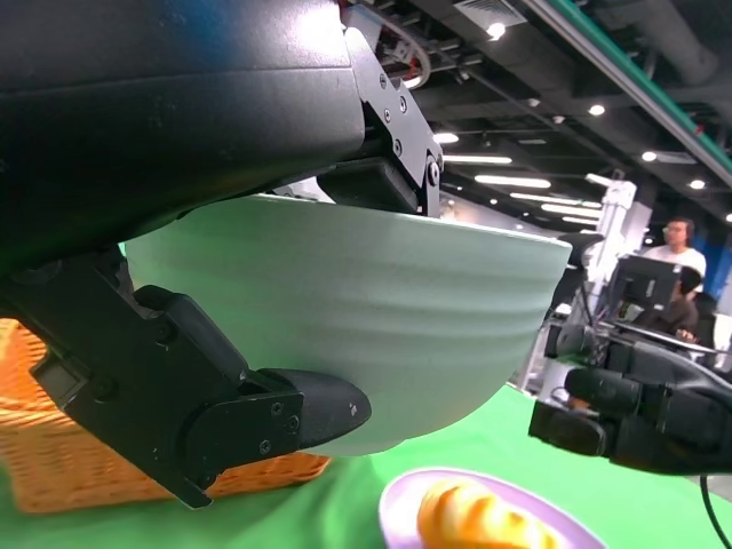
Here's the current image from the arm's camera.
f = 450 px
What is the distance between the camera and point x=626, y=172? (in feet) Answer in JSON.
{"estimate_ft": 17.2}

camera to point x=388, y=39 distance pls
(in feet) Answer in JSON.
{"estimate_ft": 12.6}

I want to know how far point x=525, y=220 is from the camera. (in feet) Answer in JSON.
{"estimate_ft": 18.8}

